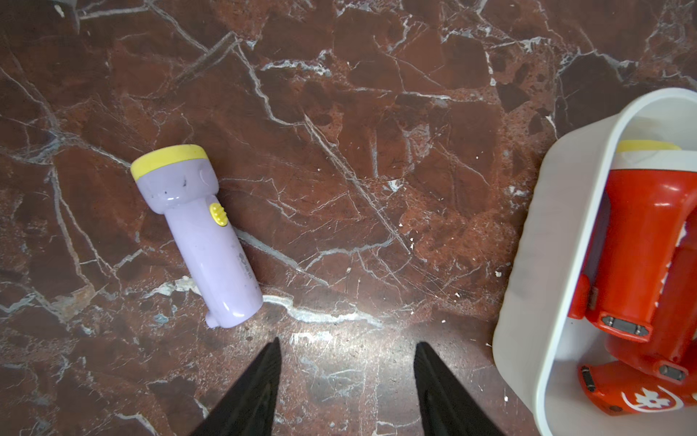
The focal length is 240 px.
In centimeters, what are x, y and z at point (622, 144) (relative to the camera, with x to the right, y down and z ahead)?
(21.7, -5.4, 19.2)

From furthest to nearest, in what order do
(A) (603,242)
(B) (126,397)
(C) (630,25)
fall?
(C) (630,25), (B) (126,397), (A) (603,242)

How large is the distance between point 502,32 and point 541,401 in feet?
0.88

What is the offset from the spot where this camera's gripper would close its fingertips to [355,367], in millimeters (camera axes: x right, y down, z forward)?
(8, 75, 122)

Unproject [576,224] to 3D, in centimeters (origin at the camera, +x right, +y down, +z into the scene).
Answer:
(15.3, 0.5, 16.2)

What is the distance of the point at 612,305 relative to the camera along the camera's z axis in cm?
16.7

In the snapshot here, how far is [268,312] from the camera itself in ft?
0.68

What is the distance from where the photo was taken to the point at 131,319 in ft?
0.65

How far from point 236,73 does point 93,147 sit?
0.399ft

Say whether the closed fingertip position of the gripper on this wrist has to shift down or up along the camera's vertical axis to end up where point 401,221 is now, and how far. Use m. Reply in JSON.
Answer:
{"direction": "up", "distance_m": 0.047}

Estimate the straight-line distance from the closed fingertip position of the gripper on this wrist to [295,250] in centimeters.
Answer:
12.2

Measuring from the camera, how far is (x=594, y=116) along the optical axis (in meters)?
0.22

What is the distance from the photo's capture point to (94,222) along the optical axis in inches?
7.52

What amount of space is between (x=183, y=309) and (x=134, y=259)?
53mm

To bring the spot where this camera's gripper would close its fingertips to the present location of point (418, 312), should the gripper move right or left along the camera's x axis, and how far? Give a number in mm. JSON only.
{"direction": "right", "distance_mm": 64}

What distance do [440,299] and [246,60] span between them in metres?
0.25

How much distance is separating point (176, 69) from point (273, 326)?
0.21 meters

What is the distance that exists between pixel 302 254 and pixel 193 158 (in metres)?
0.10

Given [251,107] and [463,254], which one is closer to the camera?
[251,107]

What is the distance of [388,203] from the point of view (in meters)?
0.21

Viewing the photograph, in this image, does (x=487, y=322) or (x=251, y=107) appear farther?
(x=487, y=322)

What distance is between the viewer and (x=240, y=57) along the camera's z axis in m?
0.19

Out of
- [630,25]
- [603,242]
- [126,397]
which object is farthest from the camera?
[630,25]

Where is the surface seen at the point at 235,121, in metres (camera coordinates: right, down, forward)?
(-0.090, -0.072, 0.196)

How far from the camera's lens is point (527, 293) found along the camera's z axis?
0.19 metres

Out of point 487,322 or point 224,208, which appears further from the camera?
point 487,322

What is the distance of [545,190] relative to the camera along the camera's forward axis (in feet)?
0.66
